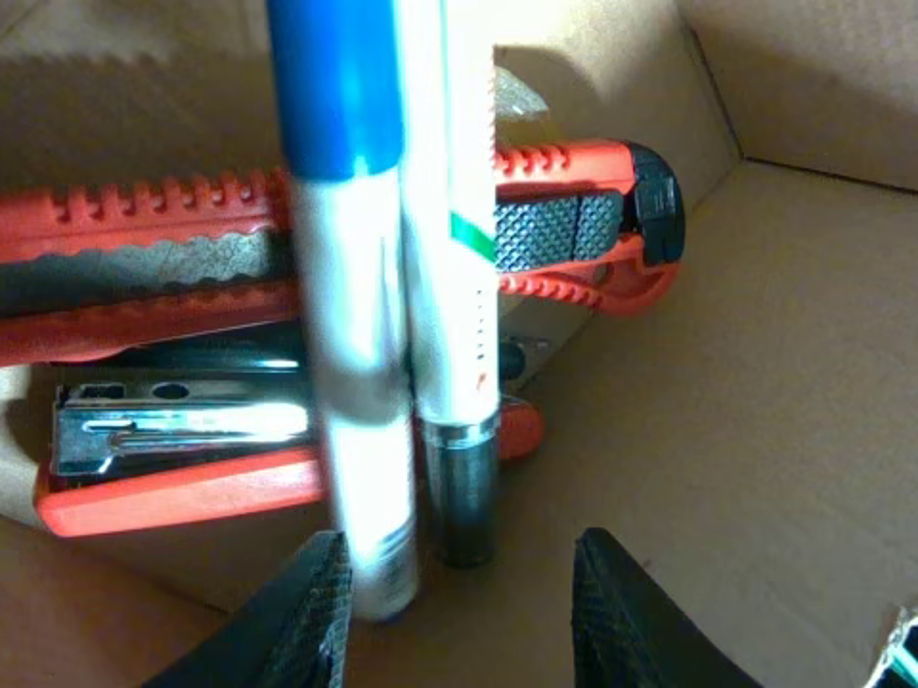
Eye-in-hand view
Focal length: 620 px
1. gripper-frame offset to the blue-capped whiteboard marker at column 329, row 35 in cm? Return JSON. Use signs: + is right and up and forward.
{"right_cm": -1.3, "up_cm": 7.3, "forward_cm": 1.1}
